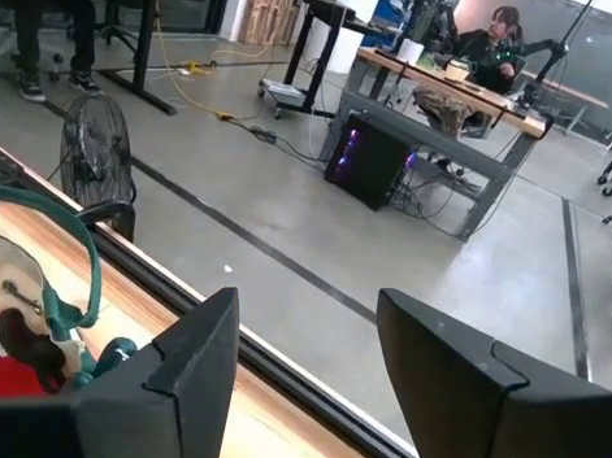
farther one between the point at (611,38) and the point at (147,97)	the point at (611,38)
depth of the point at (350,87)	2.97 meters
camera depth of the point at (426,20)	2.68 meters
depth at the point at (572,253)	3.47 meters
